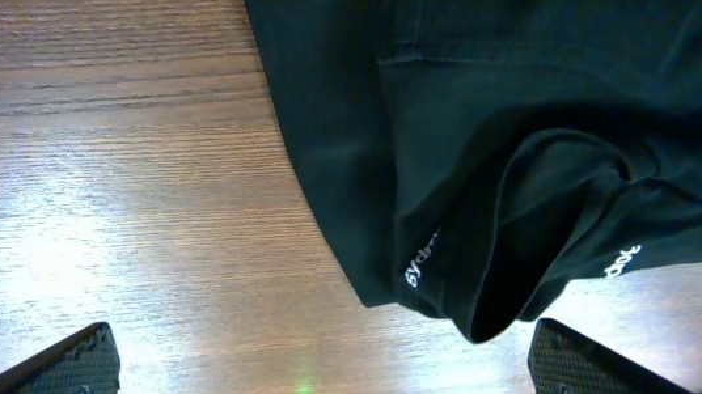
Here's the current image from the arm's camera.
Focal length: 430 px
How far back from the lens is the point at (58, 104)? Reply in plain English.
From the lens, the point at (58, 104) is about 172 mm away.

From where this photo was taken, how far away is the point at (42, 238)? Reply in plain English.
From the viewpoint of this photo, the point at (42, 238) is 210 mm away.

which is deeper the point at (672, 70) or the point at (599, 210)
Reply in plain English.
Checking the point at (672, 70) against the point at (599, 210), the farther from the camera turns out to be the point at (599, 210).

